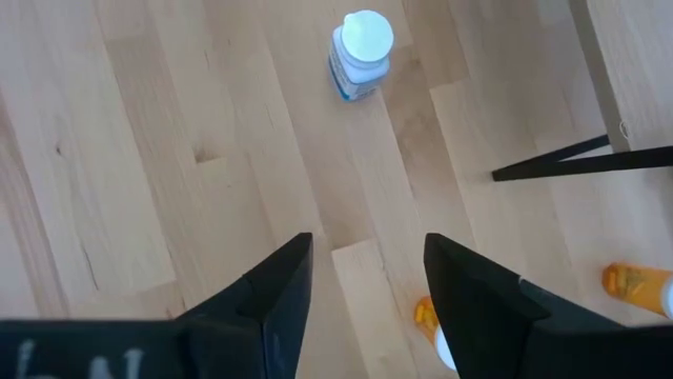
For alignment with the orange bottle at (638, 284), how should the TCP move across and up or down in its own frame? 27.6 cm right and 14.3 cm down.
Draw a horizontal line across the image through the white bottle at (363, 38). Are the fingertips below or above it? Below.
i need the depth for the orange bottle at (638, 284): About 31.7 cm.
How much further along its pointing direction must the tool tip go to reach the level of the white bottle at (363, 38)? About 17.3 cm.
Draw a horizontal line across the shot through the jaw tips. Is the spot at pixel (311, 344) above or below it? Below.
